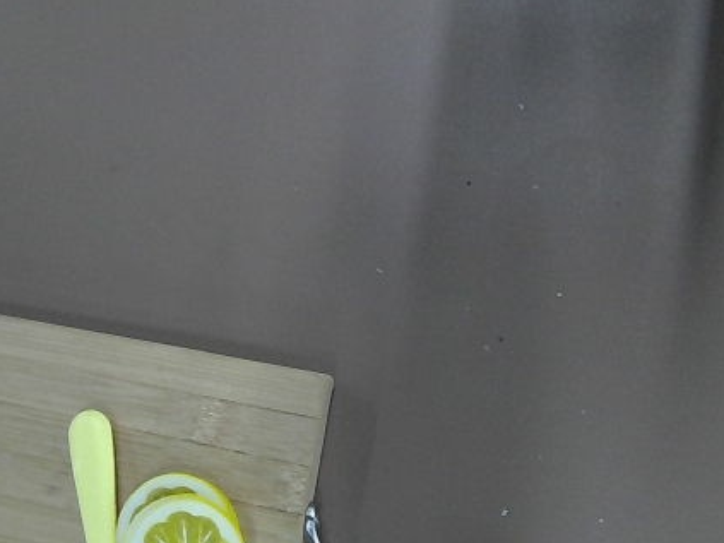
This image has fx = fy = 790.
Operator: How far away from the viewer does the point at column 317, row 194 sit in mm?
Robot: approx. 405 mm
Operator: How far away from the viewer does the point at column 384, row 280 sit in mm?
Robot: approx. 391 mm
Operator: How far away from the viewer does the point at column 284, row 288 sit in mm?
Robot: approx. 400 mm
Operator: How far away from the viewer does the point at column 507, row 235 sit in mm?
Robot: approx. 383 mm
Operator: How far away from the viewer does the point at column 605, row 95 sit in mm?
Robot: approx. 384 mm
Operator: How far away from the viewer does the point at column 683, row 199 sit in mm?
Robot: approx. 369 mm
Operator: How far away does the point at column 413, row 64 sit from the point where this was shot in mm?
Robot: approx. 405 mm
